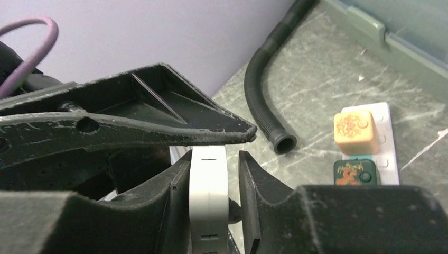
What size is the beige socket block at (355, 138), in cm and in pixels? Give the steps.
Real span ≈ 7.4 cm
Edge pixels: (354, 111), (357, 154)
Span in the image = √((357 - 354)² + (154 - 111)²) = 43 px
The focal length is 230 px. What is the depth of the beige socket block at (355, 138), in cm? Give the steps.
Distance = focal length × real span / span in the image = 230 × 7.4 / 43 = 39.6 cm
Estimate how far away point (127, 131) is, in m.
0.11
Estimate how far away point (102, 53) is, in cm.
56.0
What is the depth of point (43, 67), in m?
0.52
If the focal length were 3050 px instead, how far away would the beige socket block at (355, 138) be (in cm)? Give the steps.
Distance = focal length × real span / span in the image = 3050 × 7.4 / 43 = 524.9 cm
